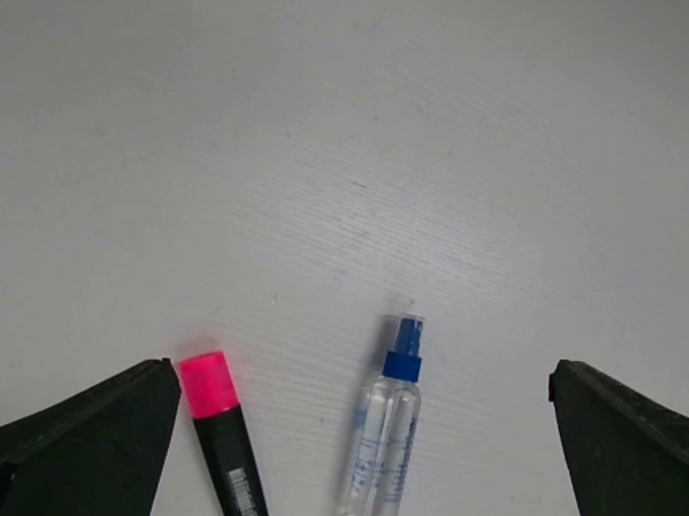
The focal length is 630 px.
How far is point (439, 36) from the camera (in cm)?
41.4
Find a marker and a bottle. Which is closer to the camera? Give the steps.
Marker: at (213, 400), depth ≈ 35.2 cm
Bottle: at (386, 420), depth ≈ 38.7 cm
Depths: 35.2 < 38.7
Answer: marker
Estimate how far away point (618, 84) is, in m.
0.467
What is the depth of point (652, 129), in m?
0.479
